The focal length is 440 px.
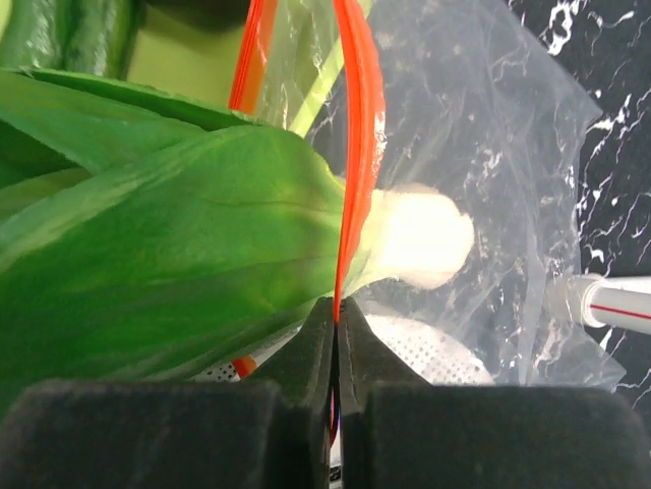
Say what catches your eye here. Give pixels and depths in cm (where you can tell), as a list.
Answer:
- white-and-green leafy stalk [164, 245]: 10.7 cm
- clear zip-top bag [489, 153]

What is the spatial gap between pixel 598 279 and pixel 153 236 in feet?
1.023

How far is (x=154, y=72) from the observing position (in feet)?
0.833

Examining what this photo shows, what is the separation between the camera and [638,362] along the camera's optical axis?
380 mm

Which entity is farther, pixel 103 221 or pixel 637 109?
pixel 637 109

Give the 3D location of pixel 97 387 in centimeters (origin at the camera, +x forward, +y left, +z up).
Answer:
(3.4, 1.7, -1.1)

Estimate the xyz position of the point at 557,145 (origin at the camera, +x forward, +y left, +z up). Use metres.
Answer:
(0.345, -0.186, 0.079)

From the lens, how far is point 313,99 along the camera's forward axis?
205mm

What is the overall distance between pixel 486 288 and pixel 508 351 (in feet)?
0.180

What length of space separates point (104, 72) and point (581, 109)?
1.130 feet

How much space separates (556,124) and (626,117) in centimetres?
7.6

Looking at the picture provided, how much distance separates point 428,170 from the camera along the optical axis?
0.313 metres

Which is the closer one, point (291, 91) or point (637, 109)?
point (291, 91)

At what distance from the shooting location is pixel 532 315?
0.344 meters

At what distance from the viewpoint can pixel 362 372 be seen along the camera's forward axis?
83mm

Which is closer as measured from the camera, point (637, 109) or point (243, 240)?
point (243, 240)

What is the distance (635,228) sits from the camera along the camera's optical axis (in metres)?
0.373

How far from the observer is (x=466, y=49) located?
318mm
